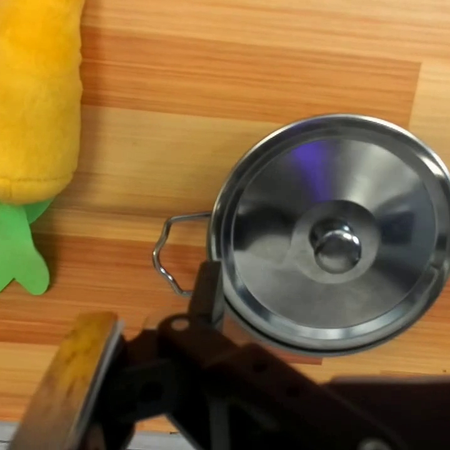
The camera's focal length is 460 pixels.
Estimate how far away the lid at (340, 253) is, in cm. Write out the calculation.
Actual span ~ 10.2 cm
Opposite edges: (305, 119), (366, 348)
Span in pixels = sqrt((366 - 305)**2 + (348 - 119)**2) = 237 px
Distance from the camera = focal length * actual span / span in pixels = 460 * 10.2 / 237 = 19.8 cm
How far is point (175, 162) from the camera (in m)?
0.212
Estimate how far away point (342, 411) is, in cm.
7.6
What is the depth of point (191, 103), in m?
0.205
